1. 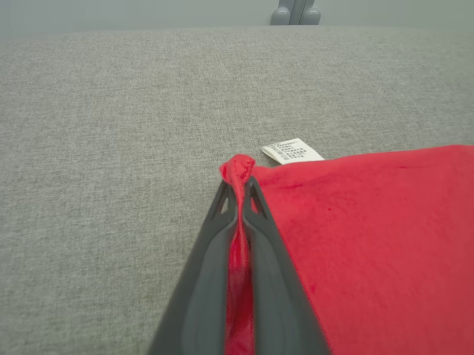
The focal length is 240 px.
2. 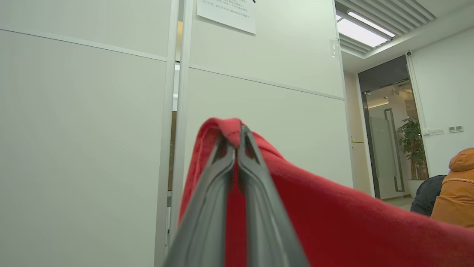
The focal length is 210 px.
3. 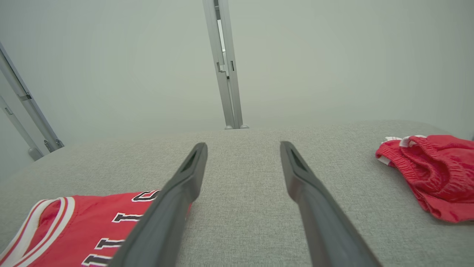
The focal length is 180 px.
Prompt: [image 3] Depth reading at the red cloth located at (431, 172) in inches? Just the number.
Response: 8.2

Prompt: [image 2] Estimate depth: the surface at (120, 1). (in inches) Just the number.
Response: 27.5

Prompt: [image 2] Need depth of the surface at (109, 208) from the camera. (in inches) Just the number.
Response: 24.6

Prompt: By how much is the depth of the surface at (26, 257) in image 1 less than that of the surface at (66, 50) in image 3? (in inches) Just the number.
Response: 24.8

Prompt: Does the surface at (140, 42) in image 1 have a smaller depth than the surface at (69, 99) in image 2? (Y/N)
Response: Y.

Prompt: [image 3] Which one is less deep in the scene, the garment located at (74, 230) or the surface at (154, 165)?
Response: garment located at (74, 230)

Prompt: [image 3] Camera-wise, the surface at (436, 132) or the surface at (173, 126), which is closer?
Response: surface at (436, 132)

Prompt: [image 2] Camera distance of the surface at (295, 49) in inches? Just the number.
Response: 45.9

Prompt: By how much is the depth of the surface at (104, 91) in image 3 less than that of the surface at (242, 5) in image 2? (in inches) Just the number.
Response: 7.9

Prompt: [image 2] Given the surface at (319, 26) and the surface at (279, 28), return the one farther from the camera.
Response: surface at (319, 26)

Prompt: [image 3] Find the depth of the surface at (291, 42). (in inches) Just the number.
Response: 24.2

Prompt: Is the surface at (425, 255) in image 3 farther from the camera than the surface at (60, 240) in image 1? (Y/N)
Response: Y.

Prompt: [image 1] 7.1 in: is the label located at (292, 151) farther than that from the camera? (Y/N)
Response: N.

